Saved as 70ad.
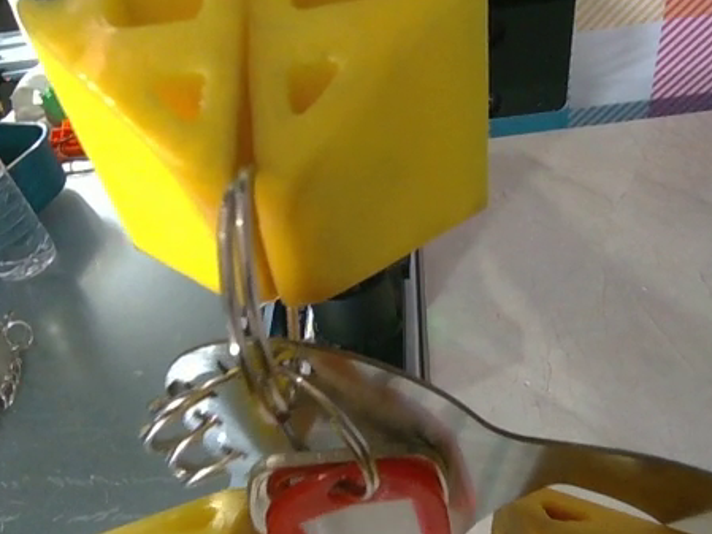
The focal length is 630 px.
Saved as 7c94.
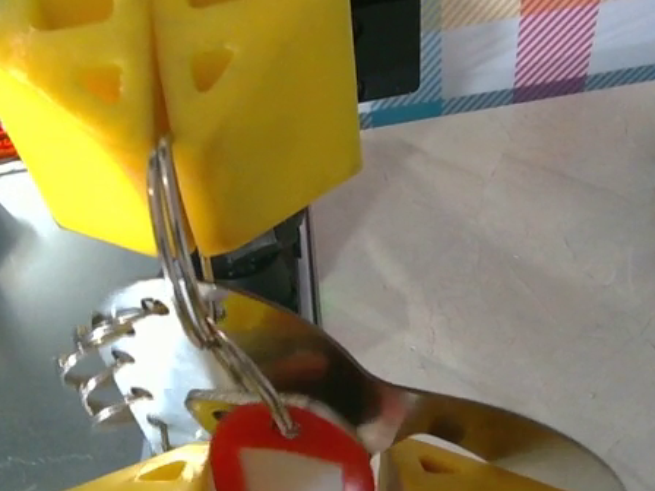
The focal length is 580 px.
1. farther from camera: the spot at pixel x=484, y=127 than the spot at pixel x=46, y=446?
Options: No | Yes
Yes
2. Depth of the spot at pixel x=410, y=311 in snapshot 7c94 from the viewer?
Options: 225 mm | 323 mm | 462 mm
462 mm
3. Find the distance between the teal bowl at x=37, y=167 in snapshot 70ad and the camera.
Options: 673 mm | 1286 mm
673 mm
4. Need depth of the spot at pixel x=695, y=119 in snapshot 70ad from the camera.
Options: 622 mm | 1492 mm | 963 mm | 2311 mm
622 mm
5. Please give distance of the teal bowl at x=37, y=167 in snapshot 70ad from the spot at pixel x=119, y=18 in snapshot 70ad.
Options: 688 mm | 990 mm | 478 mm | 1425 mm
688 mm
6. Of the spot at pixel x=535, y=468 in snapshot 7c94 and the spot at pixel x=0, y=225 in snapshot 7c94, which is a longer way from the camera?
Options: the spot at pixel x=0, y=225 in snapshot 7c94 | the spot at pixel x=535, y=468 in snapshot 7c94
the spot at pixel x=0, y=225 in snapshot 7c94
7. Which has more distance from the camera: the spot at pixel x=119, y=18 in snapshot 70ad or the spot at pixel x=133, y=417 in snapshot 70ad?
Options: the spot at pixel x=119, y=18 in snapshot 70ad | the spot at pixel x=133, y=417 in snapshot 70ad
the spot at pixel x=133, y=417 in snapshot 70ad
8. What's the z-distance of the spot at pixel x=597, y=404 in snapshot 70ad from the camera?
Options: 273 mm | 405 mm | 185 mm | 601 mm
405 mm
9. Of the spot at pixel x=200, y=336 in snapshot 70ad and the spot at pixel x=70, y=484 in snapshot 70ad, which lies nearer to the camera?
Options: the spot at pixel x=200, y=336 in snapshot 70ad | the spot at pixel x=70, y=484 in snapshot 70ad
the spot at pixel x=70, y=484 in snapshot 70ad
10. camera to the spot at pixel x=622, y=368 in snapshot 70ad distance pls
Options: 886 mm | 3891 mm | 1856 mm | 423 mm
423 mm
